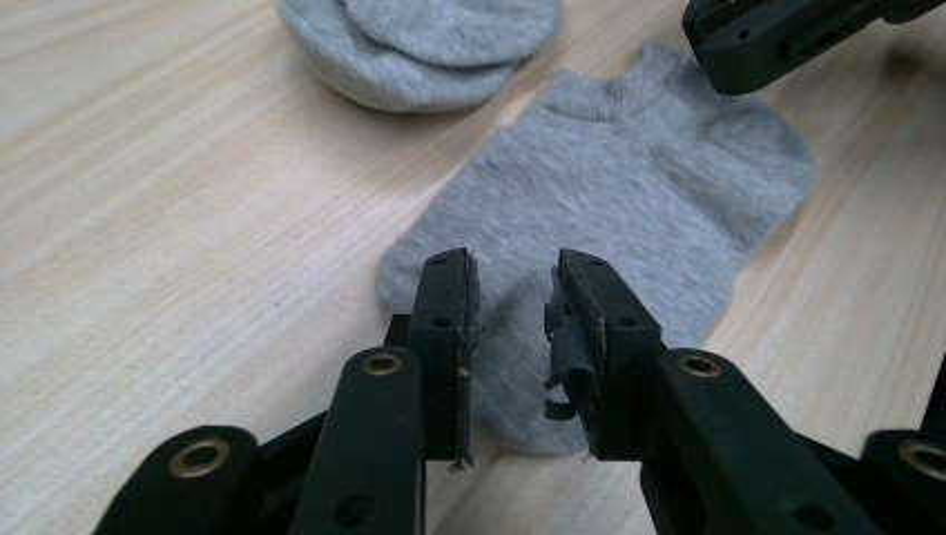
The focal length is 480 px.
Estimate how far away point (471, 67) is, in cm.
14.8
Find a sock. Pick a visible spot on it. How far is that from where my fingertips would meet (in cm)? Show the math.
Where the fingertips would meet: at (517, 295), depth ≈ 11.2 cm
Sock: at (625, 188), depth ≈ 14.0 cm
Ahead = object depth - fingertip depth = 14.0 - 11.2 = 2.8 cm
Right of the fingertips ≈ 3.4 cm
Down from the fingertips ≈ -2.9 cm
Straight-line distance = √(ahead² + right² + down²) = √(2.8² + 3.4² + (-2.9)²) = 5.3 cm
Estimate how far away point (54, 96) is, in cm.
13.3
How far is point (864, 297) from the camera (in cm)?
14.1
